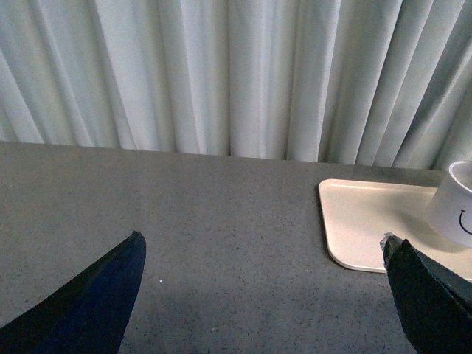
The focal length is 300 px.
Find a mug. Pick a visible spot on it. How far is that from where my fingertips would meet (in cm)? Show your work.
Where the fingertips would meet: pixel (261, 243), depth ≈ 10.2 cm
Mug: pixel (450, 208), depth ≈ 37.5 cm
Forward = object depth - fingertip depth = 37.5 - 10.2 = 27.3 cm
Right of the fingertips ≈ 26.7 cm
Down from the fingertips ≈ 1.3 cm
Straight-line distance = √(forward² + right² + down²) = √(27.3² + 26.7² + 1.3²) = 38.2 cm
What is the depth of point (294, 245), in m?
0.438
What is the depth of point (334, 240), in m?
0.446
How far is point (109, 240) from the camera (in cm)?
44.5
